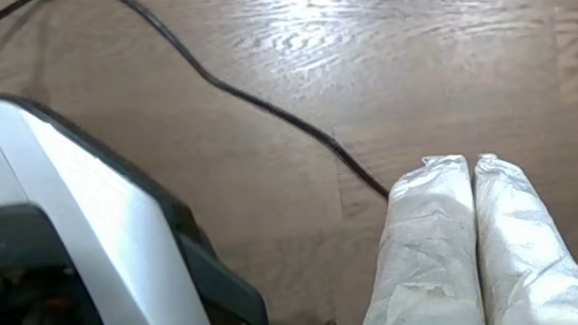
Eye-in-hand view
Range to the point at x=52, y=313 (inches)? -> roughly 27.9 in
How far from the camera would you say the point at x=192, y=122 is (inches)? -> roughly 35.3 in
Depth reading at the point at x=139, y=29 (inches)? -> roughly 35.3 in
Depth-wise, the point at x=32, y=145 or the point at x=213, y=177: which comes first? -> the point at x=32, y=145
